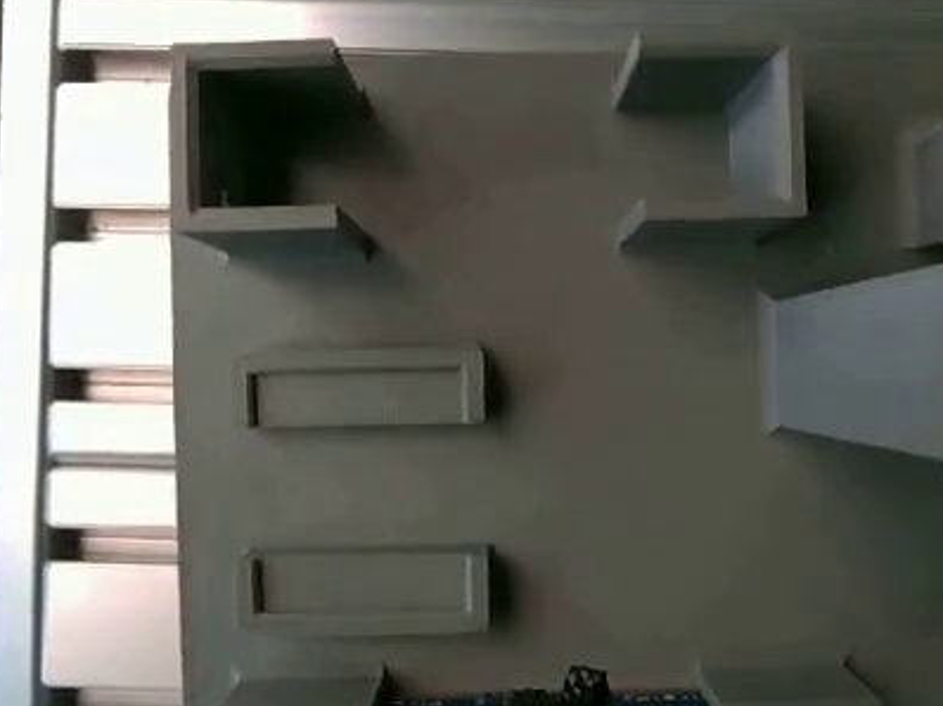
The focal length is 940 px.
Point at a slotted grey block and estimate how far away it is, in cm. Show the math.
Pixel: (392, 591)
Endpoints: (240, 592), (486, 592)
Apparent span = 486 - 240 = 246 px
Actual span ≈ 5.6 cm
Depth = focal length * actual span / apparent span = 940 * 5.6 / 246 = 21.4 cm
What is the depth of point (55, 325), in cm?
23.2
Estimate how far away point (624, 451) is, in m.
0.224
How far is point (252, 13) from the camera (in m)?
0.231
